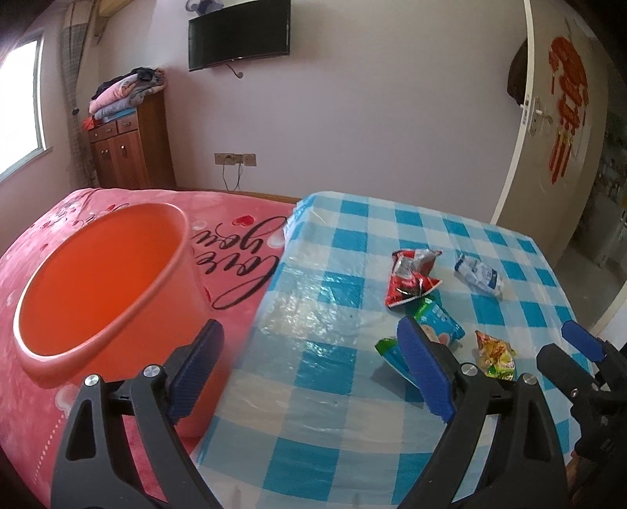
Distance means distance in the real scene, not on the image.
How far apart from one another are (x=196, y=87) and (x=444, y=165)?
1.76m

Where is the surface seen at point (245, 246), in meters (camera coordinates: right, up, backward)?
(-0.149, 0.020, -0.541)

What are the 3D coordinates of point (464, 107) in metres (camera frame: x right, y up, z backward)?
(0.890, 0.852, -0.972)

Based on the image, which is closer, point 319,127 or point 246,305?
point 246,305

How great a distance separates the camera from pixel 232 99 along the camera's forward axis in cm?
130.0

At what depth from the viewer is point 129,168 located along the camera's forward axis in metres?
1.46

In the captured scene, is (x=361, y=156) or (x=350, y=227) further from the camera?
(x=361, y=156)

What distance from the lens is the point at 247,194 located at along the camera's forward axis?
5.736ft

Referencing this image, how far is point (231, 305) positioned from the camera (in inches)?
16.32

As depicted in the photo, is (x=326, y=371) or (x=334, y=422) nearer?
(x=334, y=422)

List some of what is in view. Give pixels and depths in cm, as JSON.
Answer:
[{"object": "pink bed blanket", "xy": [243, 250], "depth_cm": 53.0}, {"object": "round orange plastic bin", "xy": [106, 282], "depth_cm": 22.1}]

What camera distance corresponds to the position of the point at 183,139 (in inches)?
61.42

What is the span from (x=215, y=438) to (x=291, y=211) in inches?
23.13

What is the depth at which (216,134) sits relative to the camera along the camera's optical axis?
1.49 m

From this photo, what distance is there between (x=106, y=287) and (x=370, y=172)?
146.9 cm

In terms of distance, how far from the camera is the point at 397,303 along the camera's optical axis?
0.28 m

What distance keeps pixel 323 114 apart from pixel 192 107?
985mm

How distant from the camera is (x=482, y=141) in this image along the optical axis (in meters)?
1.05
